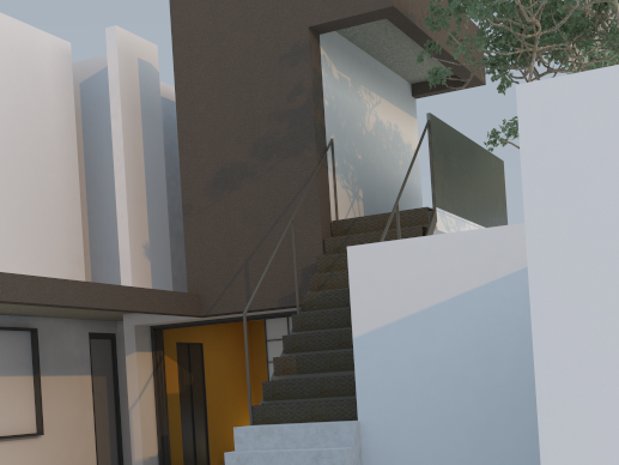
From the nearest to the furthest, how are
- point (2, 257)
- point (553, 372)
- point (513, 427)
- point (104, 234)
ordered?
1. point (553, 372)
2. point (513, 427)
3. point (2, 257)
4. point (104, 234)

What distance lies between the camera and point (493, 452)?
28.1 ft

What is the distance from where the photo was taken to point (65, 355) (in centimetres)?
1298

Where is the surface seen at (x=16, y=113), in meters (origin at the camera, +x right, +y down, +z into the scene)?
(-3.53, -1.43, 12.80)

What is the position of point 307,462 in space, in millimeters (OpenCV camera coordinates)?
(-11, 1936, 8846)

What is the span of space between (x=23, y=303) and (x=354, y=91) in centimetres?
538

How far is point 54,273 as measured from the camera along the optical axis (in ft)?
42.7

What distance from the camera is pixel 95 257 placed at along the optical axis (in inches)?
566

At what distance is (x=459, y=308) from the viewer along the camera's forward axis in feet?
29.0

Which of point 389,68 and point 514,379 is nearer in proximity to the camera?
point 514,379

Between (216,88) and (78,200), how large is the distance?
2557mm

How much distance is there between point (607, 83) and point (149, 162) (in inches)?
390

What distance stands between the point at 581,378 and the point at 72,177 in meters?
10.2

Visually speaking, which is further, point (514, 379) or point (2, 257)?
point (2, 257)

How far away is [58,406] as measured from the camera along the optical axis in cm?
1269

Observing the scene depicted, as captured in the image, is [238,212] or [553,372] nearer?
[553,372]

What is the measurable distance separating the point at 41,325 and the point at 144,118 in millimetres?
3084

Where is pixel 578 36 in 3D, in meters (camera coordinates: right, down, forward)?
(2.54, -1.82, 10.68)

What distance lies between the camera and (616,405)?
4.37 m

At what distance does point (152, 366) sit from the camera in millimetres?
13278

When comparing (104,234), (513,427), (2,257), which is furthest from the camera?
(104,234)

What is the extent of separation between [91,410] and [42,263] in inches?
79.6

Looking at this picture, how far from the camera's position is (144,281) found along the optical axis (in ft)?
43.9
